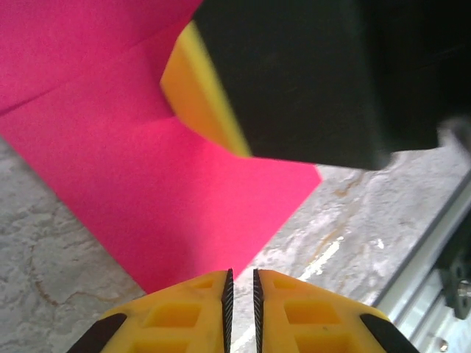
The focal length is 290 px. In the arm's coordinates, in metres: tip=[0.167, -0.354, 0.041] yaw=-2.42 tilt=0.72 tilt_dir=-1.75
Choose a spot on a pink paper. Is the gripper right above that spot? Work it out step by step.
Pink paper: pixel (180, 209)
Where the gripper would land: (205, 263)
Offset right in the image ≈ -0.010 m
Offset up in the image ≈ 0.022 m
Image right, in the arm's axes = (cos(yaw), sin(yaw)) = (cos(-2.42), sin(-2.42)) = (-0.751, -0.661)
Image up, in the arm's axes = (-sin(yaw), cos(yaw)) = (0.661, -0.751)
Move = offset right × image right + offset up × image up = -0.010 × (-0.751, -0.661) + 0.022 × (0.661, -0.751) = (0.022, -0.010) m
Target = tip + move = (0.167, -0.354) + (0.022, -0.010) = (0.189, -0.364) m
Distance to move = √(0.022² + (-0.010)²) = 0.024 m
Lined up (within 0.02 m)? 0.024 ≥ 0.02, so no
